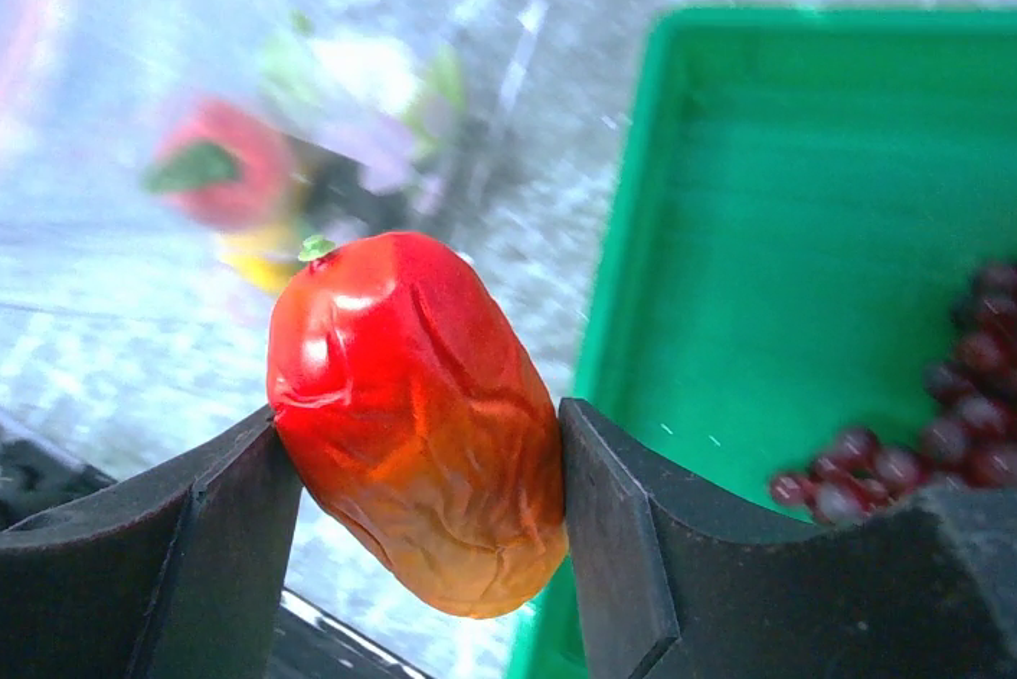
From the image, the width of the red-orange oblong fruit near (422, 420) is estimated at 50 millimetres.
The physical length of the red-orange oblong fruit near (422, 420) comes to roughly 85 millimetres.
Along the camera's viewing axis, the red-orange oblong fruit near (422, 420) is 110 millimetres out.
